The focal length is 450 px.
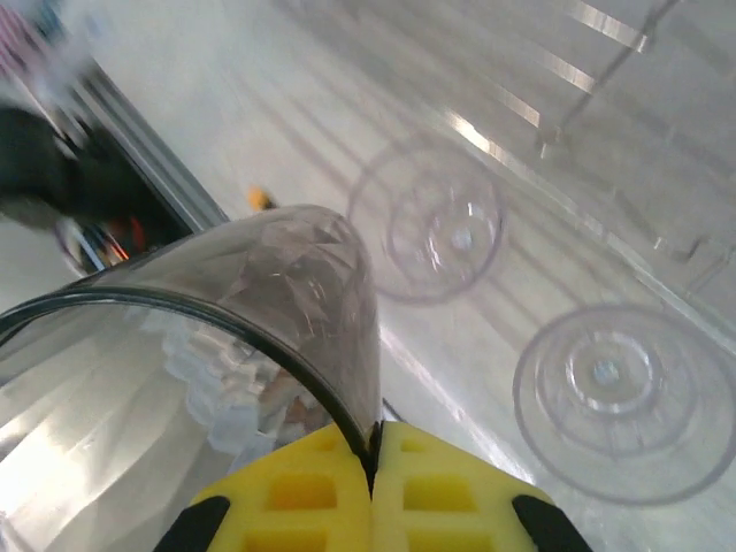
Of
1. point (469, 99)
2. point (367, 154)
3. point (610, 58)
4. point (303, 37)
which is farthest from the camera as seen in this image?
point (303, 37)

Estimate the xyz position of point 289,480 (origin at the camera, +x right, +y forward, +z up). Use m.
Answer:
(-0.011, 0.070, -0.031)

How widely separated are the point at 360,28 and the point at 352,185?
12.3 centimetres

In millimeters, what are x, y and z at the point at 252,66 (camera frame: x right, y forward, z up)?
(-97, 395, 186)

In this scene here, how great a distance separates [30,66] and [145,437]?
0.63 metres

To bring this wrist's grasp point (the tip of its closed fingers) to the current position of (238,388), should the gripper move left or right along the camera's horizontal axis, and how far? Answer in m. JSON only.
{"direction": "left", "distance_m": 0.037}

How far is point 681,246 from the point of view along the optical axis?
0.25m

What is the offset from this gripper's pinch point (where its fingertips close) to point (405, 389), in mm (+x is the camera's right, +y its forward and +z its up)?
(29, 229, -44)

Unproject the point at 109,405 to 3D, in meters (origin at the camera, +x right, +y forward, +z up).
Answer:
(-0.067, 0.120, -0.034)

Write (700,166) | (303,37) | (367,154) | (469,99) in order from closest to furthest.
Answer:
(700,166), (469,99), (367,154), (303,37)

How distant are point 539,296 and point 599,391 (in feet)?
0.22

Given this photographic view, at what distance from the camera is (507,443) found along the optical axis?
29.0 cm

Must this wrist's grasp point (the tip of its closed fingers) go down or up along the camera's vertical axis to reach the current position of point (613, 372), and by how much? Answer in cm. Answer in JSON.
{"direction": "down", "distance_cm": 2.1}

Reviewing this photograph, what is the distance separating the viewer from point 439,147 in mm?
316

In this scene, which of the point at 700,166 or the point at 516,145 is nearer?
the point at 700,166

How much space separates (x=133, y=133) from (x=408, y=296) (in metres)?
0.34

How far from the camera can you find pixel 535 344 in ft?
0.93

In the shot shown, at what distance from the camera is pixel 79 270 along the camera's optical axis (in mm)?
493

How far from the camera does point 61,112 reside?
1.712 feet

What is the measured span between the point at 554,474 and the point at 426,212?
188 millimetres

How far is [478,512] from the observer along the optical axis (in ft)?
0.20

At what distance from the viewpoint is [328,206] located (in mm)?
355

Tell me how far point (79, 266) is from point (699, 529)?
1.880ft

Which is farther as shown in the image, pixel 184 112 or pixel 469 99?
pixel 184 112

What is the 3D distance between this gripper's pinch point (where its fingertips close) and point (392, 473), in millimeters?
24

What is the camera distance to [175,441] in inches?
4.98

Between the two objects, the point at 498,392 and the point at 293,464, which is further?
the point at 498,392
